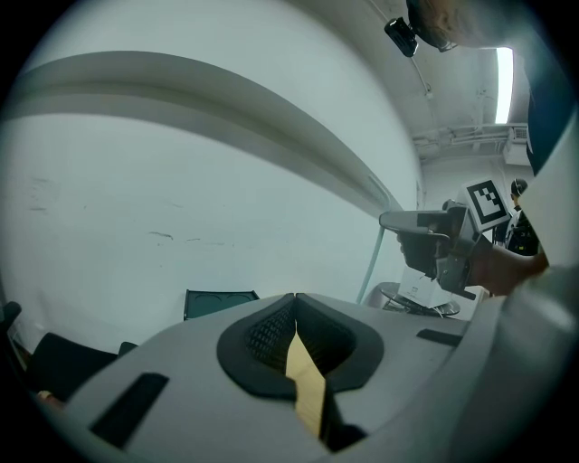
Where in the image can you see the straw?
[372, 261]

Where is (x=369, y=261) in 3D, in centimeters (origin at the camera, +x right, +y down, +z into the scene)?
(65.4, 26.2, 103.9)

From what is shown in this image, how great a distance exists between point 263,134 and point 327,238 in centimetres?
57.1

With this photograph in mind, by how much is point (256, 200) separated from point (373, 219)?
3.108ft

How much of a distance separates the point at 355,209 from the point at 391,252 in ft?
3.115

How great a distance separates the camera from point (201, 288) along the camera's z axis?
1.300 feet

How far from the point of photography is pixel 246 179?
457mm

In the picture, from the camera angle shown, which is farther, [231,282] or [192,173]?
[231,282]

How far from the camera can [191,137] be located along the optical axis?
33.2cm

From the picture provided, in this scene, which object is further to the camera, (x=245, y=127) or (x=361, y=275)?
(x=361, y=275)

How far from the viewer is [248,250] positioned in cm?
48.7

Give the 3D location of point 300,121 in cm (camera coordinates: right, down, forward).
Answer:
(3.4, -40.1, 42.2)

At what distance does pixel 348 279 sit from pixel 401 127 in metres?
1.854

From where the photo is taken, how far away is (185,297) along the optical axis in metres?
0.364

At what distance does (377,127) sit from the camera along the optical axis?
2.316 feet

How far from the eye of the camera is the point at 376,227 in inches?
41.84

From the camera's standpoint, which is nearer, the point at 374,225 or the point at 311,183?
the point at 311,183

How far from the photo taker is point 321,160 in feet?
2.116
